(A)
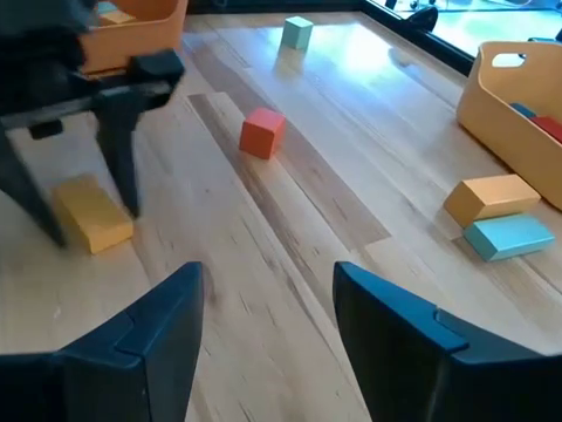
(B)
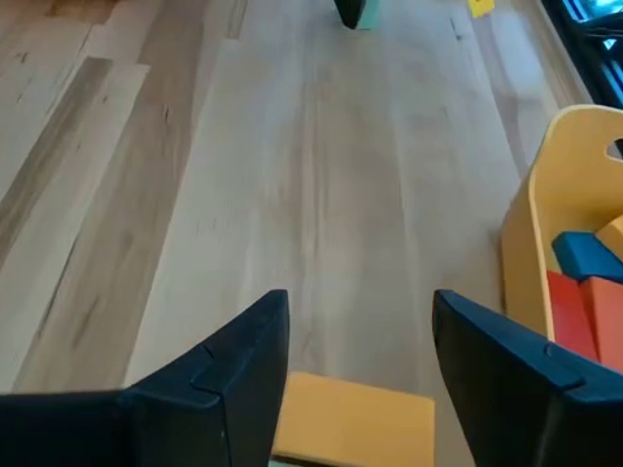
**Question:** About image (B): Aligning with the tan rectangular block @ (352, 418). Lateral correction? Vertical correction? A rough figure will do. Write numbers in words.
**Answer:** zero centimetres left, then seven centimetres down

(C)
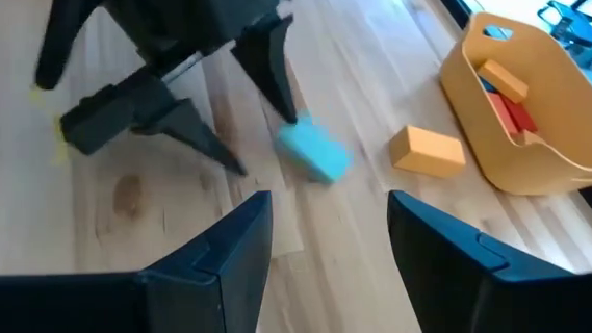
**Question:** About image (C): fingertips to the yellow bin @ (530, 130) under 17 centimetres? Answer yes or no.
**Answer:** no

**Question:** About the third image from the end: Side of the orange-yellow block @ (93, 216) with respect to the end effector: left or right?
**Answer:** left

